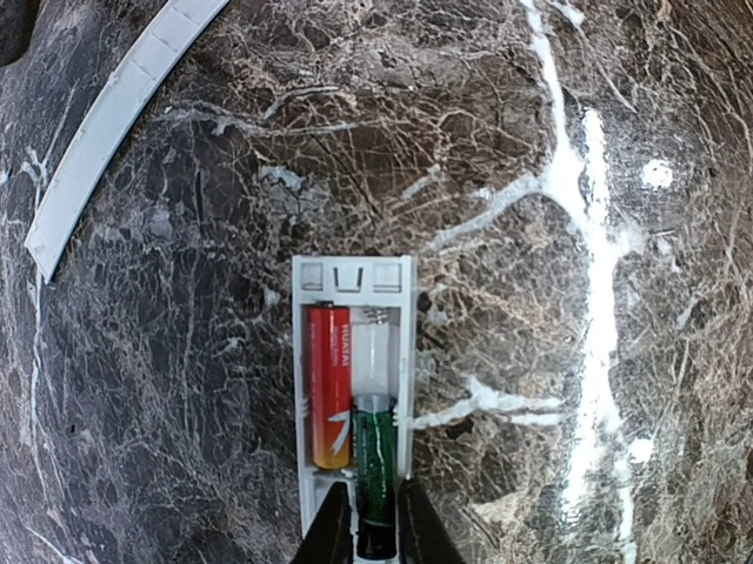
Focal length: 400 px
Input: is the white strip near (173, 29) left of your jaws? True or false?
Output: true
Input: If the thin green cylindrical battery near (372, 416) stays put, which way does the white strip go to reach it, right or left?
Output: right
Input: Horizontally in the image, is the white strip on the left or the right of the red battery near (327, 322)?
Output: left
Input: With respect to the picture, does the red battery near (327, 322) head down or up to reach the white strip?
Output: up
